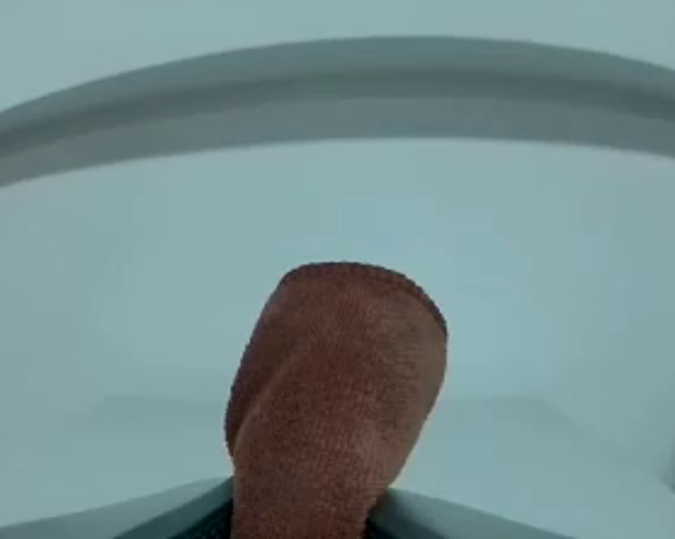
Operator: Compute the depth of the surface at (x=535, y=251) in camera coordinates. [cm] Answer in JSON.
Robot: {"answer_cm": 77.7}
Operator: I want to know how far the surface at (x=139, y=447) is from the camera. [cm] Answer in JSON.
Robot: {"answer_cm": 52.5}
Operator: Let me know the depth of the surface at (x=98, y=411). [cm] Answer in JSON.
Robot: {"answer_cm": 64.6}
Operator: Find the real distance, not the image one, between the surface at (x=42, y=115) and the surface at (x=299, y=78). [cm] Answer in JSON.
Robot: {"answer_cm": 66.3}
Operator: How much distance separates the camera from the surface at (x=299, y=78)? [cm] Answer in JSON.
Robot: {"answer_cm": 77.6}
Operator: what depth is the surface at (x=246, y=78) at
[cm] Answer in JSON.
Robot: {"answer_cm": 76.0}
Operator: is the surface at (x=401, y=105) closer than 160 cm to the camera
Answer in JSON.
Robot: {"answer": true}
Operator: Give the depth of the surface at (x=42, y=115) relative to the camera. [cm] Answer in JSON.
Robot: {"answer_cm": 73.8}
